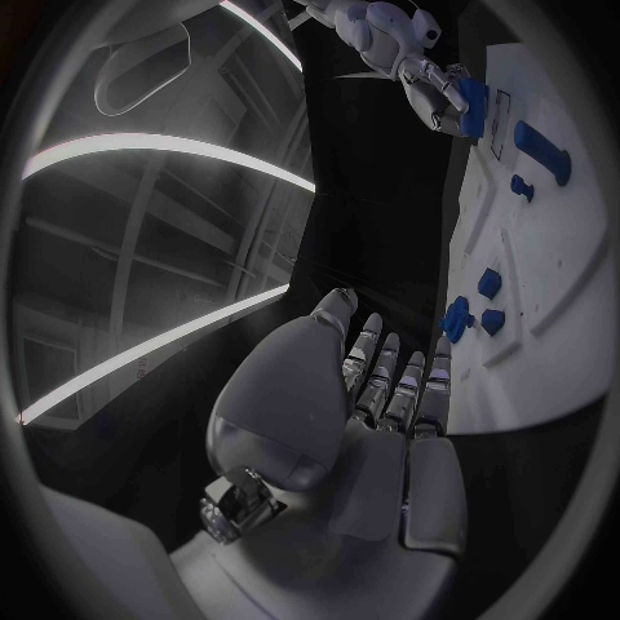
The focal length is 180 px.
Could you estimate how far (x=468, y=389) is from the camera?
116mm
